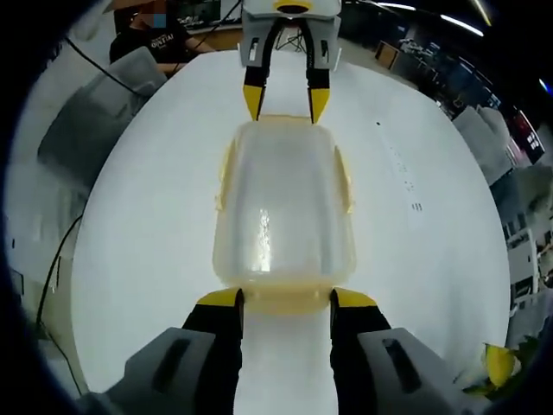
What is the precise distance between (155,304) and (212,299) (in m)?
0.144

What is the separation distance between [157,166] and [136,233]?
0.372ft

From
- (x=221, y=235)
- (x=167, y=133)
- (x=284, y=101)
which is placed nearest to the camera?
(x=221, y=235)

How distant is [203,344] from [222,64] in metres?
0.673

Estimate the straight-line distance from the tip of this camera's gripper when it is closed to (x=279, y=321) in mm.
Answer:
78

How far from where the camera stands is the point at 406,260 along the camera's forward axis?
0.212 metres

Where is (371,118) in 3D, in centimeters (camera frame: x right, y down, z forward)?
(20.6, -21.2, 35.1)

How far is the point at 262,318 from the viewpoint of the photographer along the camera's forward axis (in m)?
0.169

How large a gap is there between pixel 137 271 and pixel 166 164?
0.546 feet

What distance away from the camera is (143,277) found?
0.167 m

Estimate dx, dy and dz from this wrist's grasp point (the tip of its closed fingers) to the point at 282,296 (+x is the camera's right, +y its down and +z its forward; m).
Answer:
(-0.012, 0.005, -0.010)

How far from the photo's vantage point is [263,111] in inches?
12.20

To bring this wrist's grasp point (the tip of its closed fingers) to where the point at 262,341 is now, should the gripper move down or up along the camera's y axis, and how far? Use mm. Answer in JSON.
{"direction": "down", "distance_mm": 85}

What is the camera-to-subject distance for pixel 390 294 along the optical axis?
190 millimetres

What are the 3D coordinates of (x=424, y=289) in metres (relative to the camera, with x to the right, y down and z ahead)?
(0.212, 0.119, 0.194)

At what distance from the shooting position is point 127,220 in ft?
0.635

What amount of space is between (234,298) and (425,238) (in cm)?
29.5

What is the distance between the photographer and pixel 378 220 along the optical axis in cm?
23.5

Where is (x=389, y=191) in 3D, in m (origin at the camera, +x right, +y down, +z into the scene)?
(0.171, -0.030, 0.260)

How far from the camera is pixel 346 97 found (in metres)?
0.383

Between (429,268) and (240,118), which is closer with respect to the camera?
(429,268)

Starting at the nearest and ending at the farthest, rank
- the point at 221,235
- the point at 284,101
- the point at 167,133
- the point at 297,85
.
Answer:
the point at 221,235
the point at 167,133
the point at 284,101
the point at 297,85

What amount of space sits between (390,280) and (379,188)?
142 millimetres

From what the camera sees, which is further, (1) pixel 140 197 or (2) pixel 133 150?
(2) pixel 133 150

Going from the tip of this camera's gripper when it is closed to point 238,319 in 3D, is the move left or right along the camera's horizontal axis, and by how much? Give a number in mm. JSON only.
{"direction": "left", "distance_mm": 33}

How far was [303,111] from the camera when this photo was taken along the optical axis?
0.323 m

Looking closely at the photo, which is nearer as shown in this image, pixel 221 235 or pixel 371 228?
pixel 221 235
